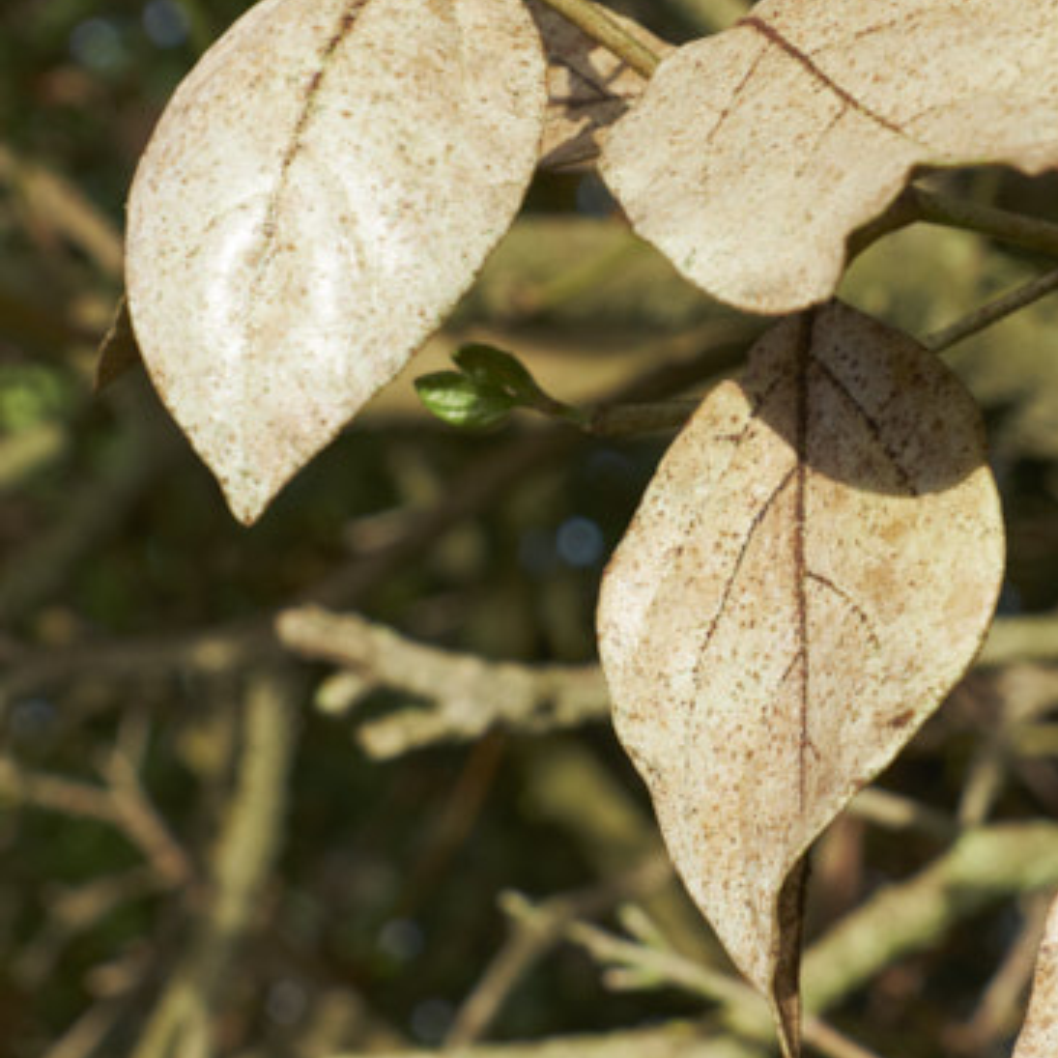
[request] Q: distance between the small green leaf @ x=485, y=389 and the dead leaf fragment @ x=798, y=607? Don't use digits.
[reply] Five centimetres.
[request] Longest side of the small green leaf @ x=485, y=389 — how long? Don't use digits.
[reply] Two centimetres.
[request] Estimate depth: the dead leaf fragment @ x=798, y=607. Don't use digits.
[reply] Thirty-two centimetres.
